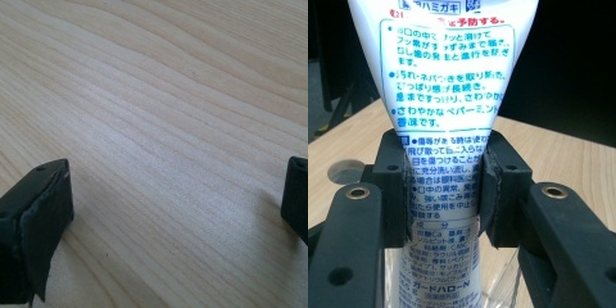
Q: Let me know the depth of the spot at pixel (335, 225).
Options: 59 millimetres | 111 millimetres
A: 59 millimetres
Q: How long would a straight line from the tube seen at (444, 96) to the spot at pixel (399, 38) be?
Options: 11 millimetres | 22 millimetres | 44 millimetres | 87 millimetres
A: 22 millimetres
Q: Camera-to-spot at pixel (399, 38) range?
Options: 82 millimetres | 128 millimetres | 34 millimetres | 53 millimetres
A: 82 millimetres
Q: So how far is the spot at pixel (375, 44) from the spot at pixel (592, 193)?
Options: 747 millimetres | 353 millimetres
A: 353 millimetres
